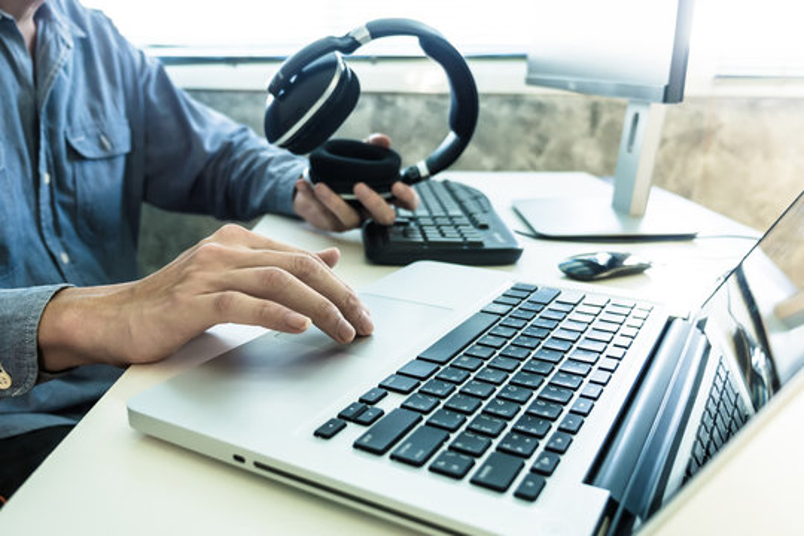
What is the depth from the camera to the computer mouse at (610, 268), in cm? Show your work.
Edge pixels: (563, 274), (651, 262)
Actual span across the view ~ 9.6 cm
Apparent span = sqrt((651 - 563)**2 + (274 - 262)**2) = 89 px
Focal length ~ 620 px
Distance = focal length * actual span / apparent span = 620 * 9.6 / 89 = 66.9 cm
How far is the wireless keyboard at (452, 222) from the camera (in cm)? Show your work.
Edge pixels: (364, 248), (523, 249)
Actual span across the view ~ 18.9 cm
Apparent span = sqrt((523 - 364)**2 + (249 - 248)**2) = 159 px
Distance = focal length * actual span / apparent span = 620 * 18.9 / 159 = 73.7 cm
